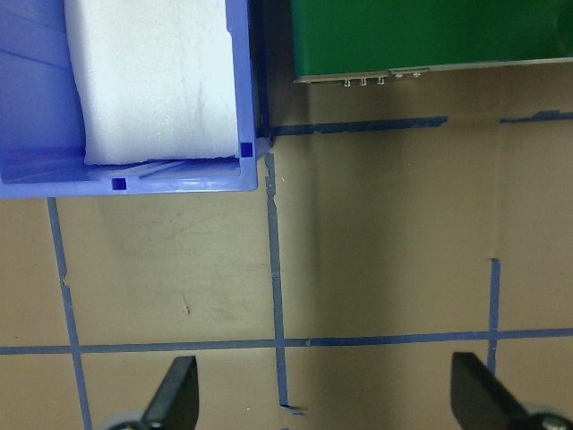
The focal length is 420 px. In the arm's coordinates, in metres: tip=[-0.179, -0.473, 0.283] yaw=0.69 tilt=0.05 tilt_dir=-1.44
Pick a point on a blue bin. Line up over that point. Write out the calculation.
Blue bin: pixel (42, 136)
Where the gripper would land: (309, 228)
Gap right in the image ≈ -0.228 m
Gap up in the image ≈ 0.099 m
Image right, in the arm's axes = (cos(yaw), sin(yaw)) = (cos(0.69), sin(0.69)) = (0.771, 0.637)
Image up, in the arm's axes = (-sin(yaw), cos(yaw)) = (-0.637, 0.771)
Move = gap right × image right + gap up × image up = -0.228 × (0.771, 0.637) + 0.099 × (-0.637, 0.771) = (-0.239, -0.069) m
Target = tip + move = (-0.179, -0.473) + (-0.239, -0.069) = (-0.418, -0.542) m
Distance to move = √((-0.239)² + (-0.069)²) = 0.249 m
Lined up to begin with (within 0.02 m)? 0.249 ≥ 0.02, so no
